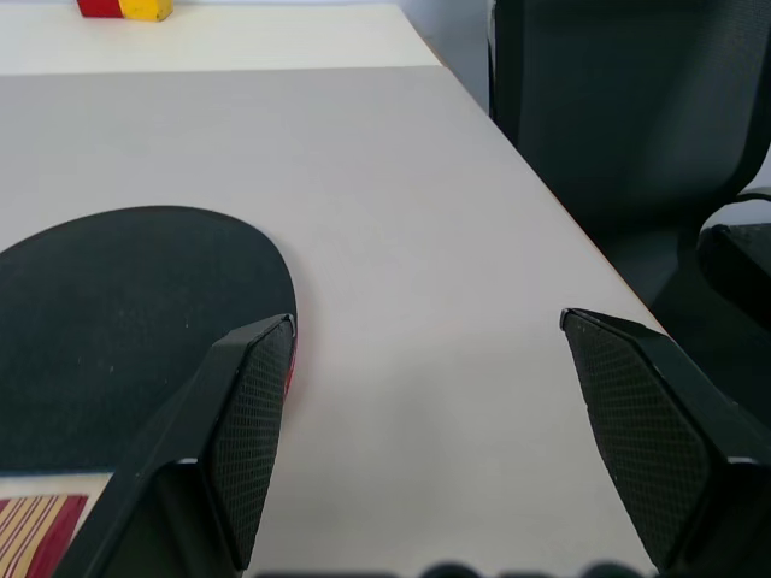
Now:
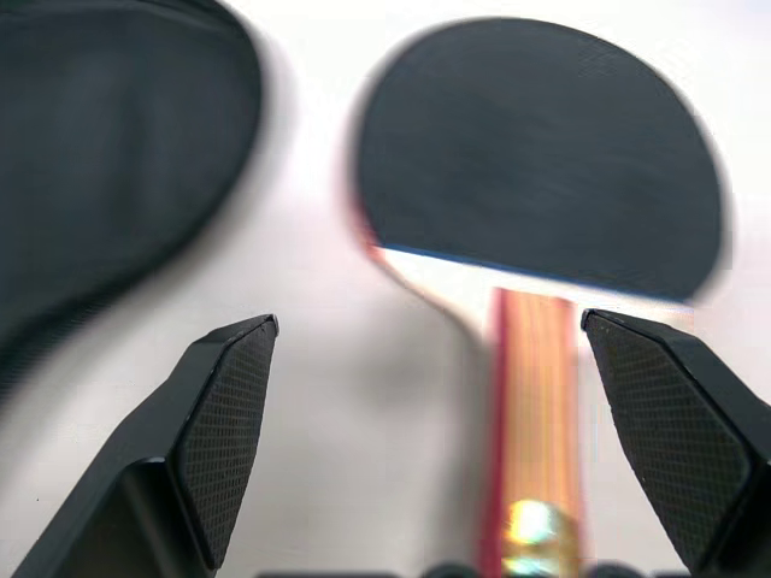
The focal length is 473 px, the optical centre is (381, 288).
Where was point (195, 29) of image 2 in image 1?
out of view
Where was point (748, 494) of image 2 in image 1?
on the gripper
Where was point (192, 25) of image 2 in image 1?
out of view
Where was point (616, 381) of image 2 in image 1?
on the gripper
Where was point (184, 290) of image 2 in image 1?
out of view
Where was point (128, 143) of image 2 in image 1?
out of view
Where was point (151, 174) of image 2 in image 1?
out of view
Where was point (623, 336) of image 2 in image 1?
on the gripper
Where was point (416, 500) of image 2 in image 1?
out of view
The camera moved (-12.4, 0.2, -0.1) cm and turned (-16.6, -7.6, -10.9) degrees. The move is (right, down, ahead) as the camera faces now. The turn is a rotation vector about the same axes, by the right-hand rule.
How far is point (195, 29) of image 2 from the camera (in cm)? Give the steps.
In image 1: out of view, so can't triangulate
Depth by eye: about 22.7 cm
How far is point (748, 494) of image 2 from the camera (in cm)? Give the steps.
In image 1: it moves with the camera, so can't triangulate
Depth by eye: about 6.0 cm
